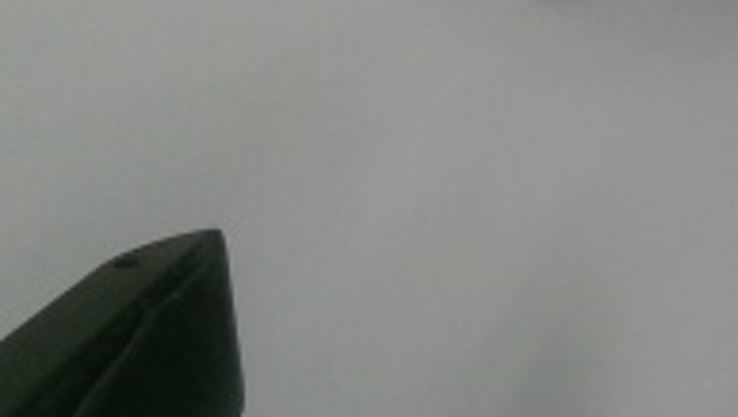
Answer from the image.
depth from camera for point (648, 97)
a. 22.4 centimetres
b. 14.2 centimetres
a

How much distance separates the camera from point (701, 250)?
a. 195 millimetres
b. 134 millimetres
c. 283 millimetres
a

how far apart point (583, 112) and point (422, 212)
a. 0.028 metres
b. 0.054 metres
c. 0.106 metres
b

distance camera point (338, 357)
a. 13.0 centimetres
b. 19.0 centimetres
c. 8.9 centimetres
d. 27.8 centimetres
b

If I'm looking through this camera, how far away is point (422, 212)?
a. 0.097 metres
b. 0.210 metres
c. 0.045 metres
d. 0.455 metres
b

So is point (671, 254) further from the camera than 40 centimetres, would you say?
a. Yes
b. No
b

